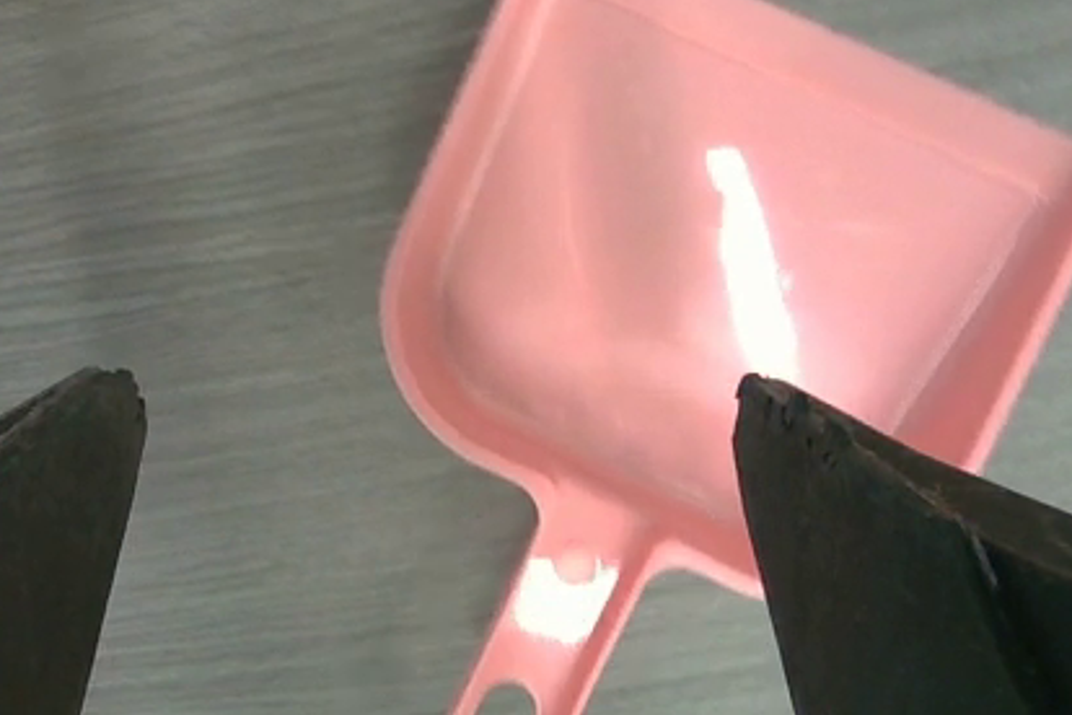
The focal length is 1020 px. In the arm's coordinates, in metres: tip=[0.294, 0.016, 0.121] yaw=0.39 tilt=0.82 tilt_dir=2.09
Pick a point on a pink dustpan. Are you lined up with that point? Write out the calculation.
Pink dustpan: pixel (684, 190)
Spot straight below the gripper: (498, 319)
Gap right in the image ≈ 0.046 m
Gap up in the image ≈ 0.032 m
Image right, in the arm's axes = (cos(yaw), sin(yaw)) = (cos(0.39), sin(0.39)) = (0.925, 0.380)
Image up, in the arm's axes = (-sin(yaw), cos(yaw)) = (-0.380, 0.925)
Move = gap right × image right + gap up × image up = 0.046 × (0.925, 0.380) + 0.032 × (-0.380, 0.925) = (0.030, 0.047) m
New position = tip + move = (0.294, 0.016) + (0.030, 0.047) = (0.324, 0.063) m
Distance to move = √(0.030² + 0.047²) = 0.056 m
Lined up (within 0.02 m)? 0.056 ≥ 0.02, so no
